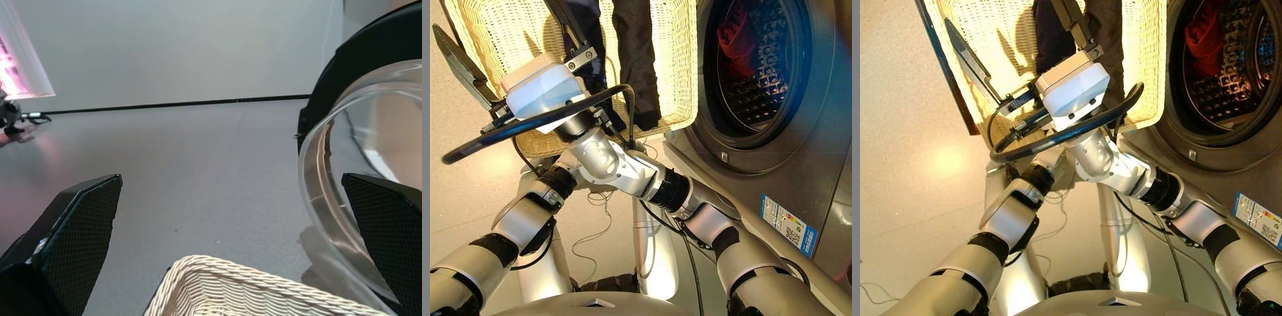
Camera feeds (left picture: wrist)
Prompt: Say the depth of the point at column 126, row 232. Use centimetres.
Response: 94.2 centimetres, roughly.

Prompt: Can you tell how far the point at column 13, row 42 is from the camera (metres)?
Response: The camera is 1.985 metres from the point at column 13, row 42.

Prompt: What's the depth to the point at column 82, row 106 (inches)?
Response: About 88.3 inches from the camera.

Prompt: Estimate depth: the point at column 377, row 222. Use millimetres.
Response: Maybe 84 millimetres.

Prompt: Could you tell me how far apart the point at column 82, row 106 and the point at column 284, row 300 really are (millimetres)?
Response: Just about 2384 millimetres.

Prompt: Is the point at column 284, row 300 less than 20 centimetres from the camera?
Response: No.

